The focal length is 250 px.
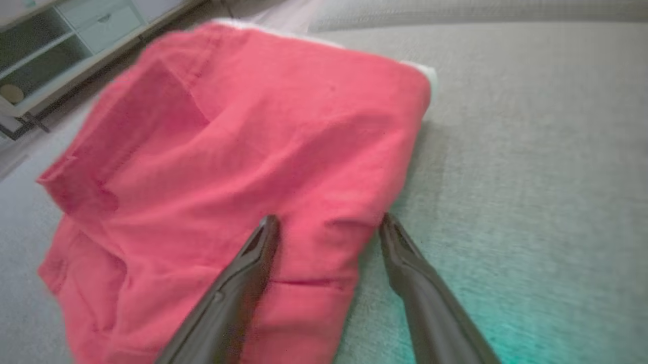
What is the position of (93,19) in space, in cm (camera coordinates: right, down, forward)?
(-141.8, -113.1, 144.1)

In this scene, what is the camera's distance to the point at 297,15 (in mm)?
1505

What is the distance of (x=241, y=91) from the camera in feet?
0.38

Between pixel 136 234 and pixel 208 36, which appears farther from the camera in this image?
pixel 208 36

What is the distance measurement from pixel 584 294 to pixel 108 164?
0.19m

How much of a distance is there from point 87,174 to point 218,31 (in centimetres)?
9.8

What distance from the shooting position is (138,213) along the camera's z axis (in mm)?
108

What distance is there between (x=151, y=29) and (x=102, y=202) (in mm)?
2358

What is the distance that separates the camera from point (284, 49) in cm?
12.5

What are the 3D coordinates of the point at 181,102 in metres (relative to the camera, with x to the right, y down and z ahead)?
(-0.068, -0.048, 0.118)

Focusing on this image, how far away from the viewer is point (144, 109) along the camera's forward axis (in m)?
0.11

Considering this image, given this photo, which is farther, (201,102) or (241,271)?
(201,102)

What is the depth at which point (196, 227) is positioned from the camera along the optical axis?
106 millimetres

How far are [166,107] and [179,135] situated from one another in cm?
1.4

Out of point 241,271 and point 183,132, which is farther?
point 183,132

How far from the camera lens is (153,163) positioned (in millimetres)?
109

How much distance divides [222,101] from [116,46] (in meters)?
2.21

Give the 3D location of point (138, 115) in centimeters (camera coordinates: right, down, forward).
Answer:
(-8.6, -4.0, 11.3)

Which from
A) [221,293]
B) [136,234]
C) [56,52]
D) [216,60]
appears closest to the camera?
[221,293]

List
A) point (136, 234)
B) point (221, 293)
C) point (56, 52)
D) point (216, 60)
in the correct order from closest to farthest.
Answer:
1. point (221, 293)
2. point (136, 234)
3. point (216, 60)
4. point (56, 52)

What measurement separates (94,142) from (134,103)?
0.079 ft

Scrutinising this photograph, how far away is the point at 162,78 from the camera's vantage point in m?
0.12

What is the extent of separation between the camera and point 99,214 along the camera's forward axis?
4.23 inches
